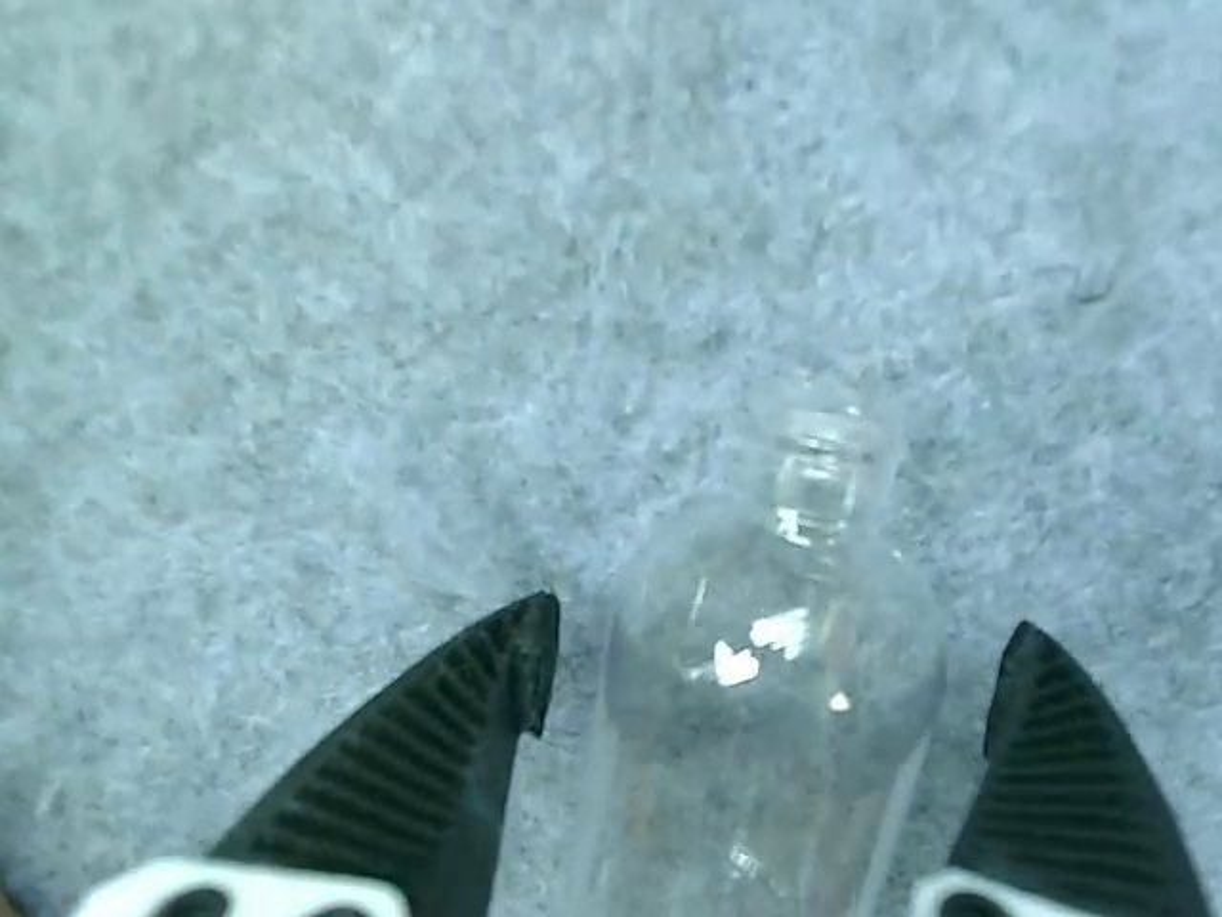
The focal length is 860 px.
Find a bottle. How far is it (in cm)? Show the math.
Location: (770, 698)
Opposite edges: (609, 631), (944, 679)
Size in the image = sqrt((944 - 609)^2 + (679 - 631)^2) = 338 px
True size ≈ 5.1 cm
Depth = focal length * true size / size in the image = 860 * 5.1 / 338 = 13.0 cm
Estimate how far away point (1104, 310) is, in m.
0.11
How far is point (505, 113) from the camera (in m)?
0.11
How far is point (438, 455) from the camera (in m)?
0.12
